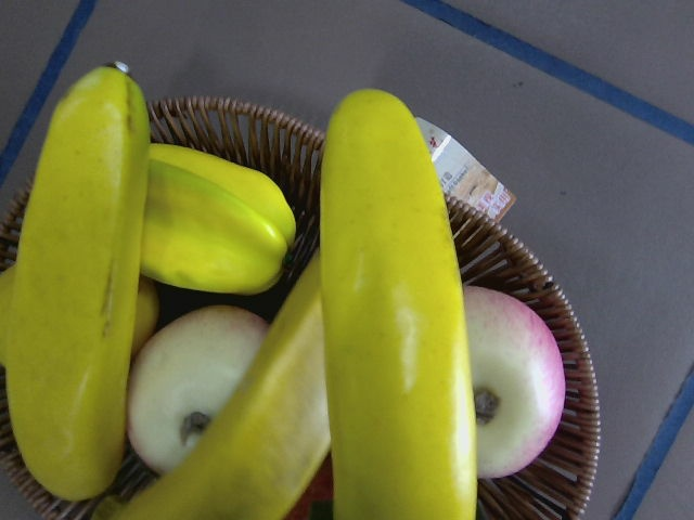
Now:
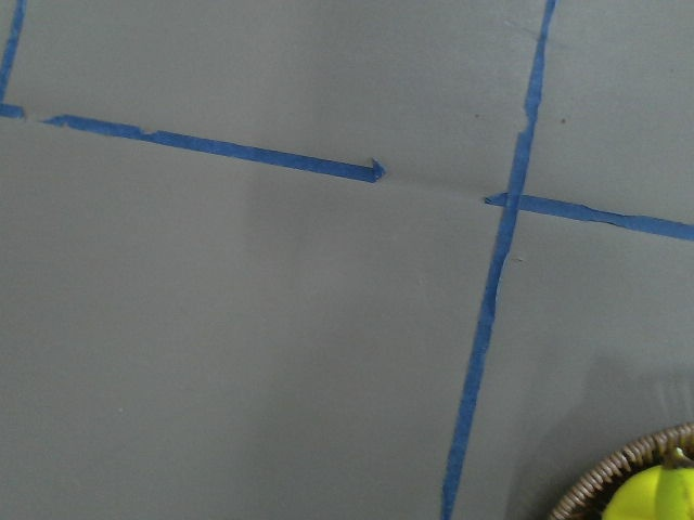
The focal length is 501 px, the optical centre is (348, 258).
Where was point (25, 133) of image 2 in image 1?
out of view
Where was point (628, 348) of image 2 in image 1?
[221, 56]
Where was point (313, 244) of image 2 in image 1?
out of view
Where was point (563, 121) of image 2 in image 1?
out of view
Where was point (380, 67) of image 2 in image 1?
out of view
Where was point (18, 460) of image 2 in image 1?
out of view
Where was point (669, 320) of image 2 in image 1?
[270, 37]
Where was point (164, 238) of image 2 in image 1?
out of view
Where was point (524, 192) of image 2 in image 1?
out of view
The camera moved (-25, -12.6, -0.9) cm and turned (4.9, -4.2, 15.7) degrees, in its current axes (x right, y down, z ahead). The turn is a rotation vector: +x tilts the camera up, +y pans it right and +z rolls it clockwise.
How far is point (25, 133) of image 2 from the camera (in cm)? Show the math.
Match in image 1: out of view, so can't triangulate
Depth by eye ≈ 38.2 cm
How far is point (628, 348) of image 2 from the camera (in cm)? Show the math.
Match in image 1: (221, 56)
Lens distortion: small
With the camera's turn undone = (221, 56) rotated by (-4.9, 4.2, -15.7) degrees = (220, 142)
Shift in x = 220 − 628 = -408 px
Pixels from centre = 220 − 348 = -128 px
Depth = (focal length × move right − pixels from centre × move ahead) / shift = (501 × (-25) − (-128) × (-0.9)) / (-408) = (-12525 − 115.2) / (-408) = -12640.2 / (-408) = 31.0 cm
